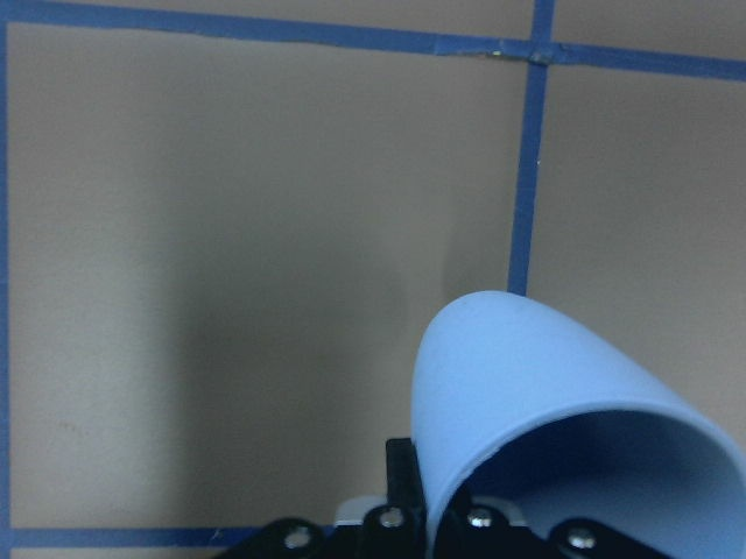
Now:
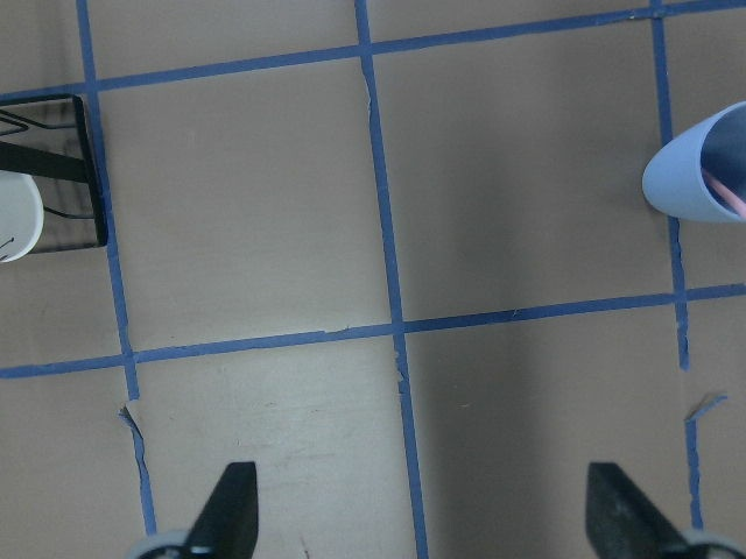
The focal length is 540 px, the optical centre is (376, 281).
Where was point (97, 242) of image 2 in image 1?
out of view
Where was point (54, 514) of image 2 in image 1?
out of view
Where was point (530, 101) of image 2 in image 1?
[296, 169]
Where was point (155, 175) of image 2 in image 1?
out of view
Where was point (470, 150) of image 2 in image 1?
[172, 238]
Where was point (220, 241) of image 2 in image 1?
out of view
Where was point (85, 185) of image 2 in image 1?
out of view
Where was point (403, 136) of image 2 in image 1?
[45, 190]
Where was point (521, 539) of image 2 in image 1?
out of view
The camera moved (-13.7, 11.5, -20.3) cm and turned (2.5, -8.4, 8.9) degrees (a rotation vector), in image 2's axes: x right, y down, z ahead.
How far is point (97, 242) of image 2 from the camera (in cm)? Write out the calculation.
In image 1: out of view, so can't triangulate
Estimated depth ~ 47.2 cm
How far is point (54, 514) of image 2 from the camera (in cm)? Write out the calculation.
In image 1: out of view, so can't triangulate
Estimated depth ~ 49.1 cm
